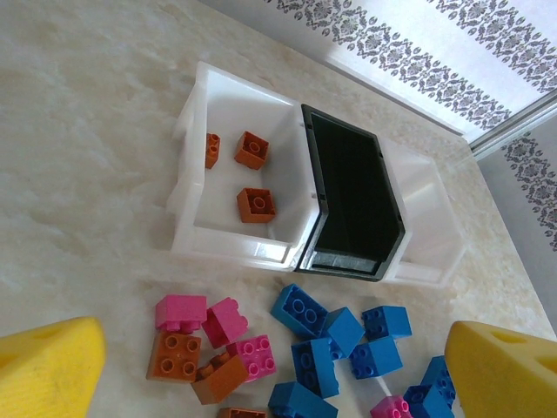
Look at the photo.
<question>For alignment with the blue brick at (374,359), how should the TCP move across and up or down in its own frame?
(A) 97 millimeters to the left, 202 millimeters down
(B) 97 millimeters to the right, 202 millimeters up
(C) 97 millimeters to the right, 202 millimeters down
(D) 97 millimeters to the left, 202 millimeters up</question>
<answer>C</answer>
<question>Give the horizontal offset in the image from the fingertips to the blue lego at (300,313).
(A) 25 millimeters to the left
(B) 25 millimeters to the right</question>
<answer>B</answer>
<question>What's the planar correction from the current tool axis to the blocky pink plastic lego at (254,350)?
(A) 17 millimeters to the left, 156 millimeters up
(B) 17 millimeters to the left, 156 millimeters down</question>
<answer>B</answer>
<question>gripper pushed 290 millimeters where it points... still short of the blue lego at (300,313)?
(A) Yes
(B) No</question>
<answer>B</answer>
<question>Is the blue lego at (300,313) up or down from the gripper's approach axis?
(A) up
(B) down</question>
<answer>B</answer>
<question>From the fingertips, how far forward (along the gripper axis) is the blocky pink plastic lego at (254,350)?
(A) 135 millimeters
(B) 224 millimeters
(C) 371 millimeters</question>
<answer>A</answer>
